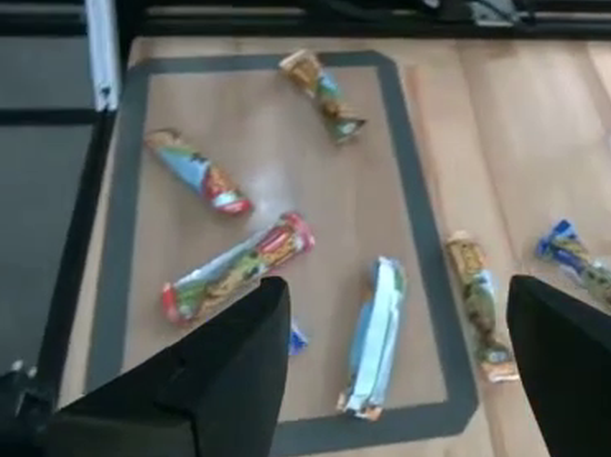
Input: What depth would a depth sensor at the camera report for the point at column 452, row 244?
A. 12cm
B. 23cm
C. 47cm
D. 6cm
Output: C
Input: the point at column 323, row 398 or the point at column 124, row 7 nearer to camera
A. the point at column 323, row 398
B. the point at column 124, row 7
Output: A
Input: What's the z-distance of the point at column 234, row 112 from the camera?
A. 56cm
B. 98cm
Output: A
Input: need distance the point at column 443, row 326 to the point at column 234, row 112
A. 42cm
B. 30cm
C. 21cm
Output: B
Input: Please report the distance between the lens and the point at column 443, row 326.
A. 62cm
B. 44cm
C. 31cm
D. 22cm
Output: B
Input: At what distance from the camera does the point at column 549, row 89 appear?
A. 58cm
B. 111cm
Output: A
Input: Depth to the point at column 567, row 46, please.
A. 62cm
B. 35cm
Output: A
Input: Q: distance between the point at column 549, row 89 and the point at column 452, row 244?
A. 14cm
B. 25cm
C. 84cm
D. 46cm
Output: B
